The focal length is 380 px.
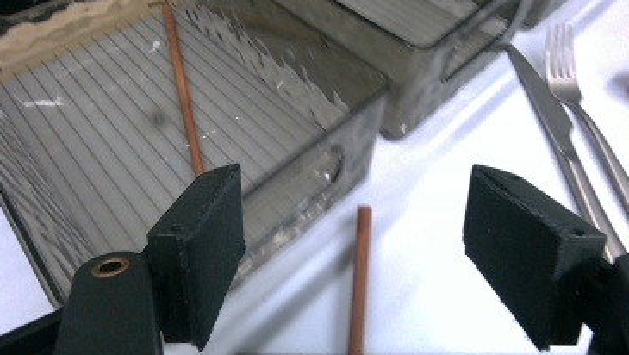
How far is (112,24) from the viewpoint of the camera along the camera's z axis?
1.010 ft

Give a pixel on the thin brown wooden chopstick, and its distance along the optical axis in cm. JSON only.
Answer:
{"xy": [357, 290], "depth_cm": 19.4}

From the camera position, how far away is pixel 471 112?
0.26 metres

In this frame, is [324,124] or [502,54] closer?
[324,124]

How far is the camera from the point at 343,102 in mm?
212

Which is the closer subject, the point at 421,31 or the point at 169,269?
the point at 169,269

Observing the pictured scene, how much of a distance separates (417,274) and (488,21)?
0.16 metres

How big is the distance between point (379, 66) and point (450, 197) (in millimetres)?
89

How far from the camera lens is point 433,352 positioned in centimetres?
18.2

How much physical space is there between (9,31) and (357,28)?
0.839 feet

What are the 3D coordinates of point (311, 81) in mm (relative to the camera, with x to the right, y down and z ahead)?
(-2, -58, 225)

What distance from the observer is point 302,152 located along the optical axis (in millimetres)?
148

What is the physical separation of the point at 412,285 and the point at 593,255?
5.49 inches

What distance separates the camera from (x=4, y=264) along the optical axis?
8.05 inches

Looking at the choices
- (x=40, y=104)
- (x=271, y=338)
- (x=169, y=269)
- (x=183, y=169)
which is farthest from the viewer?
(x=40, y=104)

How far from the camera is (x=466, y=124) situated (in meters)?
0.26

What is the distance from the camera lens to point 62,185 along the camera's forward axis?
23.0cm

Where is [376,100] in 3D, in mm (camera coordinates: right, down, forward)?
(28, -35, 167)
